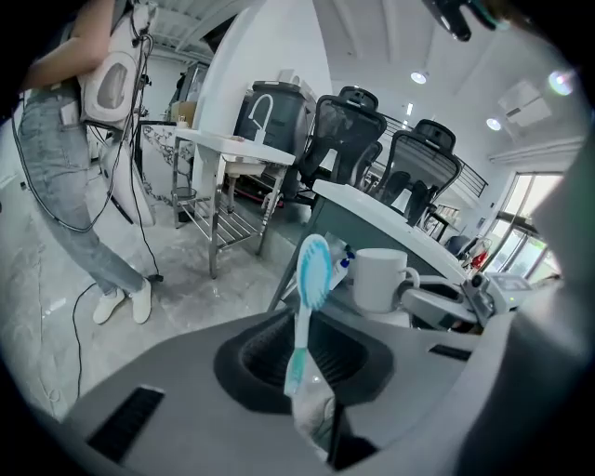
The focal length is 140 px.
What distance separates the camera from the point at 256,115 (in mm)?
895

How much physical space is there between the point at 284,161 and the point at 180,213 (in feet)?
3.797

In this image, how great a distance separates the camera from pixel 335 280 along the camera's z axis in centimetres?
53.2

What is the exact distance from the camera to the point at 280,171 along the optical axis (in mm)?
801

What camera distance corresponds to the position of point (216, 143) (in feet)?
1.354

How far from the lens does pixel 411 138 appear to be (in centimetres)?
65.3

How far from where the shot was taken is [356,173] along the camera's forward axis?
3.286ft

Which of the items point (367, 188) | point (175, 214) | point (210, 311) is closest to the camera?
point (210, 311)

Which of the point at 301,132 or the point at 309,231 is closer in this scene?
the point at 309,231

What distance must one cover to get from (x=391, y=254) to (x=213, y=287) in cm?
93.5

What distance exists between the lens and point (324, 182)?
343mm

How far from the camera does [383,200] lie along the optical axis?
3.003 ft

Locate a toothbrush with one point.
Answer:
[310, 278]

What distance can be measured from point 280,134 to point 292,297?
1172mm

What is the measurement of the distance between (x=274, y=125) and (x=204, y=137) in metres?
0.696

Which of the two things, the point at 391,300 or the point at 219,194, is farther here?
the point at 219,194

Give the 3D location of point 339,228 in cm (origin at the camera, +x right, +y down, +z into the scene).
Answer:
(11.0, -2.9, 36.6)

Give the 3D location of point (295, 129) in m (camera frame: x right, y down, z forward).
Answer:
(-0.026, -0.881, 0.961)
